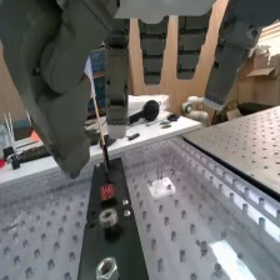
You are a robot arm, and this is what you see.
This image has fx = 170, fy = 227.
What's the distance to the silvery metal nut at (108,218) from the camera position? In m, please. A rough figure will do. 0.21 m
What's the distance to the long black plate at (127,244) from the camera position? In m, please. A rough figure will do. 0.19 m
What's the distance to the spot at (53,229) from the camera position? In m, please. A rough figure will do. 0.26 m
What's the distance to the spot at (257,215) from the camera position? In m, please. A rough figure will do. 0.20 m
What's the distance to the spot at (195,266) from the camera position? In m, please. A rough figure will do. 0.16 m
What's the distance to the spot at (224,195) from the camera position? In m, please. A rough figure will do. 0.24 m
